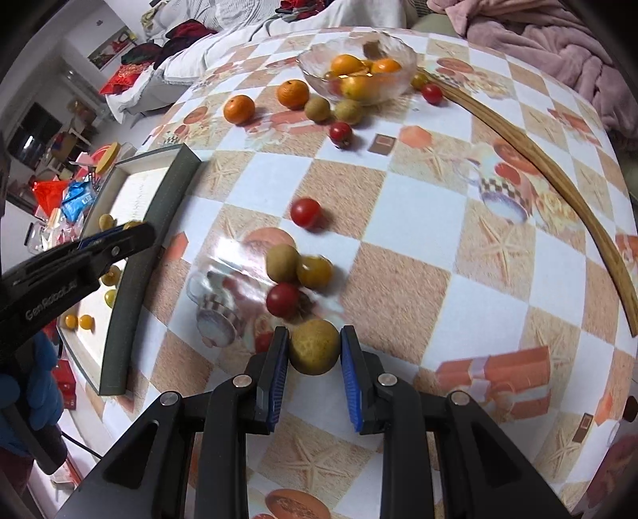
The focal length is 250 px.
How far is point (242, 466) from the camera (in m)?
0.045
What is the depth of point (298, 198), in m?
0.191
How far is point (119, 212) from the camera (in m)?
0.273
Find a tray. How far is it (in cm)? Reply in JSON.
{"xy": [147, 186], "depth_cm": 26.6}
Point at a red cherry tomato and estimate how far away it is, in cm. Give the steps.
Pixel: (304, 209)
Endpoints: (299, 226), (311, 198)
Apparent span = √((311 - 299)² + (226 - 198)²) = 30 px
Real span ≈ 2.1 cm
Depth = focal length · real span / apparent span = 250 · 2.1 / 30 = 17.5 cm
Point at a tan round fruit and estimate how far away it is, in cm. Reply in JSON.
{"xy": [315, 345], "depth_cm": 10.7}
